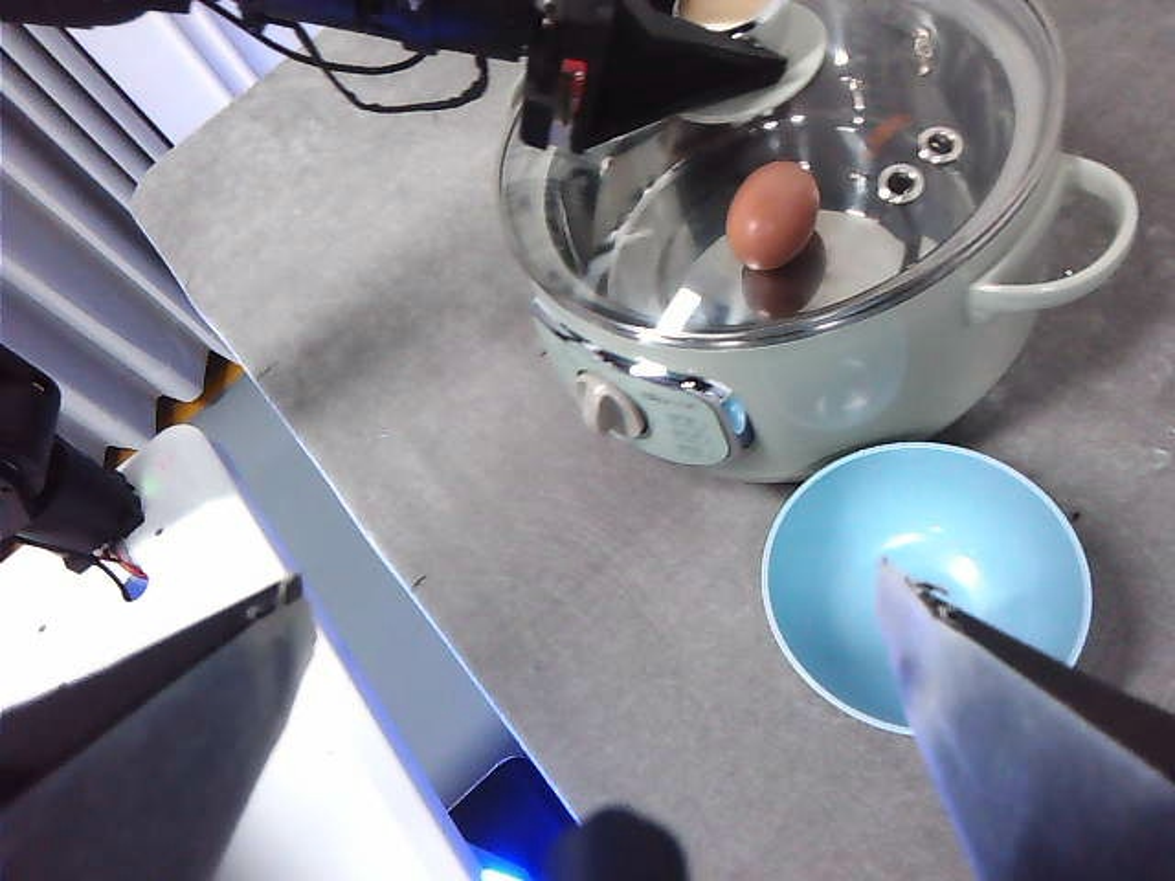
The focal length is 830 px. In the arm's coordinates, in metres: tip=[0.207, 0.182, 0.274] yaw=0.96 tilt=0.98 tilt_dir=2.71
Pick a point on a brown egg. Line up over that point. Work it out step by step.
Brown egg: at (775, 211)
Going straight down, the gripper lands at: (758, 842)
Error right in the picture ≈ 0.045 m
Error up in the picture ≈ 0.258 m
Picture right, in the arm's axes = (cos(yaw), sin(yaw)) = (cos(0.96), sin(0.96)) = (0.574, 0.819)
Picture up, in the arm's axes = (-sin(yaw), cos(yaw)) = (-0.819, 0.574)
Move = error right · picture right + error up · picture up = 0.045 · (0.574, 0.819) + 0.258 · (-0.819, 0.574) = (-0.185, 0.185) m
Goal = tip + move = (0.207, 0.182) + (-0.185, 0.185) = (0.022, 0.367) m
Distance to move = √((-0.185)² + 0.185²) = 0.262 m
Lined up before moving (within 0.02 m)? 0.262 ≥ 0.02, so no
